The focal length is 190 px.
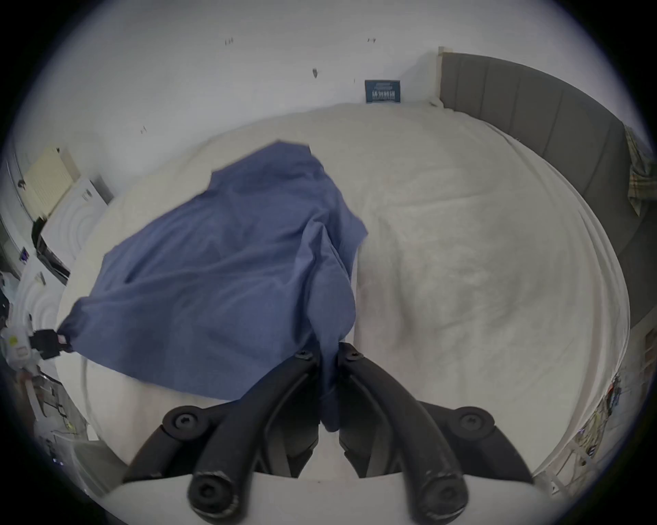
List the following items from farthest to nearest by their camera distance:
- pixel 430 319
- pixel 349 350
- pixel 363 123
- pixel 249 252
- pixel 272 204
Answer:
pixel 363 123 > pixel 272 204 > pixel 249 252 > pixel 430 319 > pixel 349 350

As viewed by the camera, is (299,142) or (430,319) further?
(299,142)

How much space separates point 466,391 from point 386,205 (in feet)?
0.752

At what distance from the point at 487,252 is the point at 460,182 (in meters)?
0.135

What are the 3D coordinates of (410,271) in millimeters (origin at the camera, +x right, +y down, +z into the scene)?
(84, 9, 188)

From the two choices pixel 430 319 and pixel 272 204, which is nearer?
pixel 430 319

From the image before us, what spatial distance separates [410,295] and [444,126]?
524mm

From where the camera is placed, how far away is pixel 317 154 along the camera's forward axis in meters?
0.349

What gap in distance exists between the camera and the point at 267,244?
220 mm

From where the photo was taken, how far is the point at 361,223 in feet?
0.724

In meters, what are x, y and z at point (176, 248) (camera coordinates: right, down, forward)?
(-0.243, -0.022, 0.248)

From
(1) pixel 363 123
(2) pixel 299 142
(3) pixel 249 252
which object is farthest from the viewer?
(1) pixel 363 123

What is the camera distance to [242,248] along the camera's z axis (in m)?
0.225

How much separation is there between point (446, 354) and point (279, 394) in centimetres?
14.7

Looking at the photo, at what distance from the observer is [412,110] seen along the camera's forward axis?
524mm

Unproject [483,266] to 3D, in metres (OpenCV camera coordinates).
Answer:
(0.173, 0.004, 0.173)

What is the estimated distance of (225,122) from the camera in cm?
71.2

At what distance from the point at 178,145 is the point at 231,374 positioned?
3.922ft

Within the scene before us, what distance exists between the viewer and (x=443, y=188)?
244 millimetres

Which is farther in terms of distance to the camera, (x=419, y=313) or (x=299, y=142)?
(x=299, y=142)

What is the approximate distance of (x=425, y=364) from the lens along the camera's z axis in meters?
0.137

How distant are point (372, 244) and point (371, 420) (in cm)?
17.8

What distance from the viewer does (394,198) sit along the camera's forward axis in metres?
0.246
